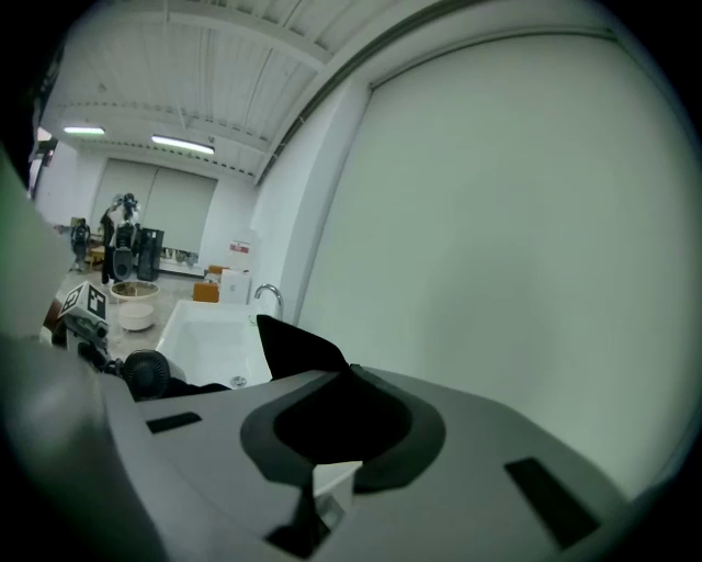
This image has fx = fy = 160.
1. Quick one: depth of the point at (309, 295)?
I'd say 88.1 centimeters.
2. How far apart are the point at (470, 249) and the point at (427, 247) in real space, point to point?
Around 11.7 centimeters.
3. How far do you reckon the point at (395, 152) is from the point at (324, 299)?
Estimated: 72.4 centimeters.
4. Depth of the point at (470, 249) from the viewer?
About 35.1 centimeters.
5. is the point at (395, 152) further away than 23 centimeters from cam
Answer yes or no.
Yes
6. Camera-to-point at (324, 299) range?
Somewhere near 77.6 centimeters.
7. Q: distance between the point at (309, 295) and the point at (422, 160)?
Close to 79.6 centimeters.
